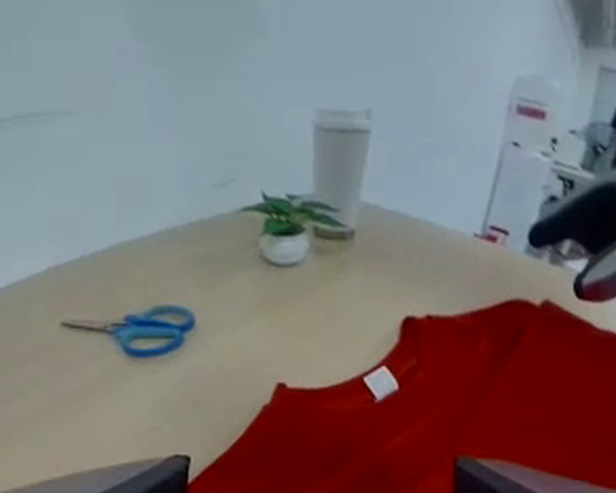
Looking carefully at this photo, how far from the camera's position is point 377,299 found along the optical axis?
1.134ft

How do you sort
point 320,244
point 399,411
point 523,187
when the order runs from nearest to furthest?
1. point 399,411
2. point 320,244
3. point 523,187

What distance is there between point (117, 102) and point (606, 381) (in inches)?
26.16

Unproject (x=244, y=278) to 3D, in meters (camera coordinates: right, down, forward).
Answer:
(-0.077, 0.037, 0.381)

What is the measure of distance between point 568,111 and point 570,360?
15.193 feet

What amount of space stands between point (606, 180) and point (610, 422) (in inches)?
7.86

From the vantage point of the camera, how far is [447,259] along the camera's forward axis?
0.454 m

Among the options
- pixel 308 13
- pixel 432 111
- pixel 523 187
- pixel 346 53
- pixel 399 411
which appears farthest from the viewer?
pixel 523 187

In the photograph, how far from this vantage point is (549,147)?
1.617 metres

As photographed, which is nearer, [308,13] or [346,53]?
[308,13]

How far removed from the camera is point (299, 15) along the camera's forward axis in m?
0.584

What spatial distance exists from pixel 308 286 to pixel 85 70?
1.382ft

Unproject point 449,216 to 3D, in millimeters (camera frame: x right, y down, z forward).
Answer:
(680, -159, 1481)

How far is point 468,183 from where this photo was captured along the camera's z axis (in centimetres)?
154.4

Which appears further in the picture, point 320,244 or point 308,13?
point 308,13

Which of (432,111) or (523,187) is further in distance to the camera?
(523,187)

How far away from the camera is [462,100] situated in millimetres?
1209

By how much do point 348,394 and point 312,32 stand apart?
0.684 m

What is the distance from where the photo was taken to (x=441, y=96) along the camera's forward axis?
42.12 inches

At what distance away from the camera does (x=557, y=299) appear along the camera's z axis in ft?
1.185

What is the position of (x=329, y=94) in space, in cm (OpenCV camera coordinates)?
(4.5, -34.6, 70.9)

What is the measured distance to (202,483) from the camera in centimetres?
14.0

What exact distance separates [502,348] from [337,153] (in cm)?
32.2
